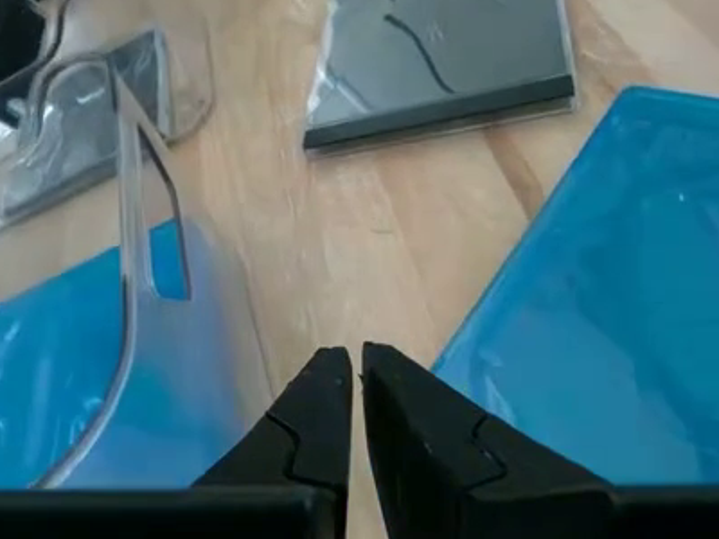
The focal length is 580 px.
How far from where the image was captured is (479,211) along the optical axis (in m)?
0.242

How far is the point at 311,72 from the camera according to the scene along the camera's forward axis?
0.334m

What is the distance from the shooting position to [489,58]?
0.927 ft

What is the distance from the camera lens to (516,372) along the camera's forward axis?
0.642ft

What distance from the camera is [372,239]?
0.825 ft

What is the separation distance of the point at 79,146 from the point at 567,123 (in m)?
0.286

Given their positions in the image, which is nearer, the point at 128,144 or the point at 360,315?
the point at 128,144

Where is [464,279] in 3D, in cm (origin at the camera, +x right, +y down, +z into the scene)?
(3.9, 0.4, 22.6)

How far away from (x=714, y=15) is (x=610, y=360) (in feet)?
0.551

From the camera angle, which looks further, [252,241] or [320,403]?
[252,241]

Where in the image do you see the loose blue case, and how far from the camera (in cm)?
(669,324), 18.6 cm

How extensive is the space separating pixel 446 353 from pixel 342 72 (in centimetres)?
18.2

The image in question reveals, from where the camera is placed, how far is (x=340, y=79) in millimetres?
318

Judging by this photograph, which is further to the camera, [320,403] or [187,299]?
[187,299]

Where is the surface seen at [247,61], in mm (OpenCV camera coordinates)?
(-72, -133, 364)

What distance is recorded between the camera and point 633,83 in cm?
25.1

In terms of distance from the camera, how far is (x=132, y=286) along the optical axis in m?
0.134

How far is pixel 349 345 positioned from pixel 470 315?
1.84 inches
